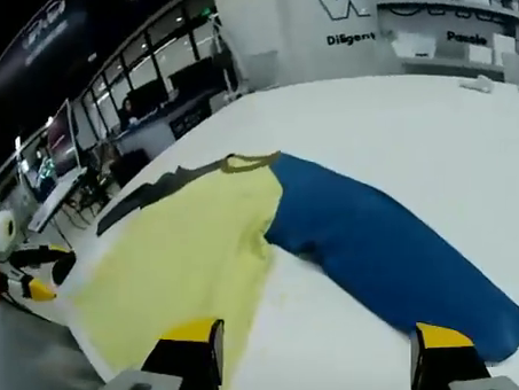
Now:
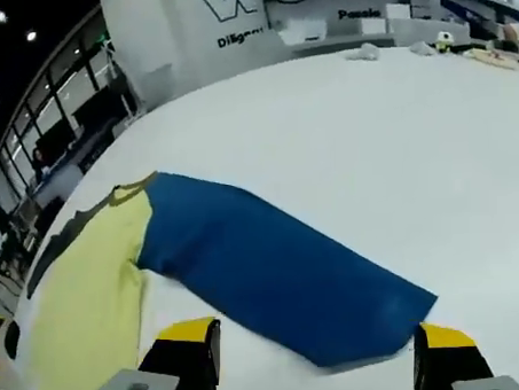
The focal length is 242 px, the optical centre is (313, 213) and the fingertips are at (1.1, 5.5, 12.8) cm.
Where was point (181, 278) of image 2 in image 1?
[319, 262]
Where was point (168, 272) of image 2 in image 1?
[305, 253]
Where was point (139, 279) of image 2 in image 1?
[266, 253]
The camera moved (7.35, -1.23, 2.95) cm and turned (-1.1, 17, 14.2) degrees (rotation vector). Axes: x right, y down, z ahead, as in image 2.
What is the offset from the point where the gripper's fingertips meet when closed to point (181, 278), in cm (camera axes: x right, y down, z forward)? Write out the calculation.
Same point in image 1: (319, 262)
Lens distortion: too large to triangulate
Depth ≈ 20.5 cm
Right of the camera ≈ -12.8 cm
Down from the camera ≈ 6.3 cm
Offset = (right, down, depth) - fingertips = (-12.8, 6.3, 20.5) - (1.1, 5.5, 12.8) = (-13.9, 0.8, 7.7) cm
Between the fingers? no
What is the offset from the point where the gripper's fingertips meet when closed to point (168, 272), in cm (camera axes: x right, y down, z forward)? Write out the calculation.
Same point in image 1: (305, 253)
Lens distortion: too large to triangulate
Depth ≈ 21.3 cm
Right of the camera ≈ -14.9 cm
Down from the camera ≈ 6.1 cm
Offset = (right, down, depth) - fingertips = (-14.9, 6.1, 21.3) - (1.1, 5.5, 12.8) = (-16.0, 0.6, 8.5) cm
Between the fingers? no
